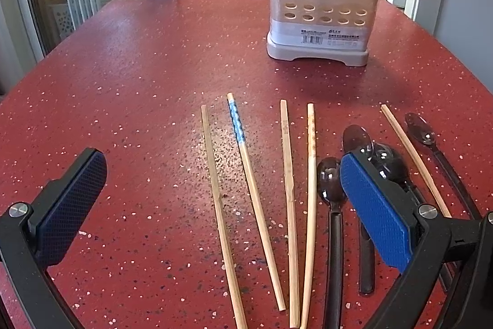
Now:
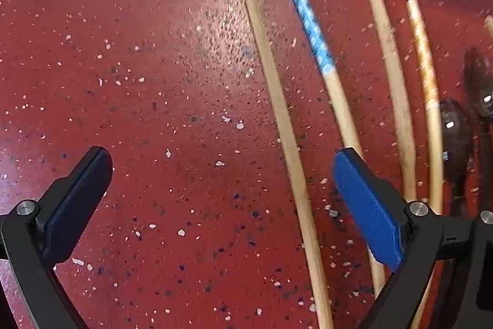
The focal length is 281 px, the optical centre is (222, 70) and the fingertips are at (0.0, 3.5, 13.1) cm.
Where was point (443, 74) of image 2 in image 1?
[328, 144]
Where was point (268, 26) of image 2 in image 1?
[212, 124]
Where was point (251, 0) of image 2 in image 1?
[205, 109]
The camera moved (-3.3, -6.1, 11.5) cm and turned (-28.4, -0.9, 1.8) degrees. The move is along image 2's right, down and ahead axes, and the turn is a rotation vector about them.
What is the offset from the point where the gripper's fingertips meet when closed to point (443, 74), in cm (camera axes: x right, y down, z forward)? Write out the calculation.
Same point in image 1: (328, 144)
Lens distortion: too large to triangulate
Depth ≈ 13.6 cm
Right of the camera ≈ 13.9 cm
Down from the camera ≈ 0.3 cm
From the fingertips = (right, down, depth) − fingertips = (13.9, 0.3, 13.6) − (0.0, 3.5, 13.1) = (13.9, -3.2, 0.5) cm
Between the fingers? no
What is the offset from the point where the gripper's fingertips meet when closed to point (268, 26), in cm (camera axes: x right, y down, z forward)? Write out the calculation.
Same point in image 1: (212, 124)
Lens distortion: small
Without the rotation = (212, 124) rotated by (28.4, 0.9, -1.8) degrees = (216, -18)
Shift in x = 216 − 268 = -52 px
Pixels from centre = 216 − 222 = -6 px
Depth = (focal length × move right − pixels from centre × move ahead) ÷ shift = (281 × (-3.3) − (-6) × 11.5) ÷ (-52) = (-927.3 − (-69)) ÷ (-52) = -858.3 ÷ (-52) = 16.5 cm
Right of the camera = (x − centre x) × depth ÷ focal length = (268 − 222) × 16.5 ÷ 281 = 2.7 cm
Down from the camera = (y − centre y) × depth ÷ focal length = (26 − 70) × 16.5 ÷ 281 = -2.6 cm
From the fingertips = (right, down, depth) − fingertips = (2.7, -2.6, 16.5) − (0.0, 3.5, 13.1) = (2.7, -6.1, 3.4) cm
Between the fingers? no
